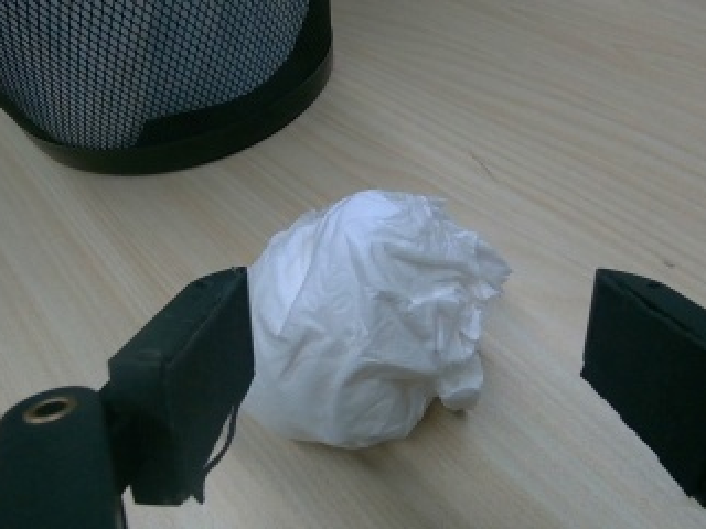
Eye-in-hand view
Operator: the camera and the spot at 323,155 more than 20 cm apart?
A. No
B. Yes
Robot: B. Yes
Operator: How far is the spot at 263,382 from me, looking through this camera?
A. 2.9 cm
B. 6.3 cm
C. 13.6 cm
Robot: C. 13.6 cm
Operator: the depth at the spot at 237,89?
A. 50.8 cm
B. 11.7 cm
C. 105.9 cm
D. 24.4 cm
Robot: D. 24.4 cm
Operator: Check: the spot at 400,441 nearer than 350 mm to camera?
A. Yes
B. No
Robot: A. Yes
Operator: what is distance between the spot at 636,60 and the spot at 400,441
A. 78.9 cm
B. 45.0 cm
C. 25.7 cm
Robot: C. 25.7 cm
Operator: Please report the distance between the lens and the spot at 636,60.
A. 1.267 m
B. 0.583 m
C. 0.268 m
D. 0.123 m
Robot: C. 0.268 m
